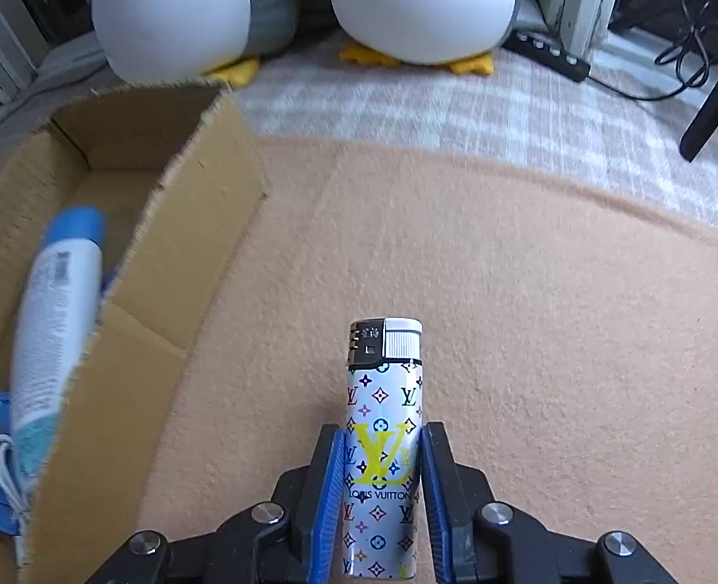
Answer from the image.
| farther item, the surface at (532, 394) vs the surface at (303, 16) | The surface at (303, 16) |
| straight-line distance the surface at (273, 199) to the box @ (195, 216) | 61 millimetres |
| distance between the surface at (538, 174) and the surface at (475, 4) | 110 millimetres |
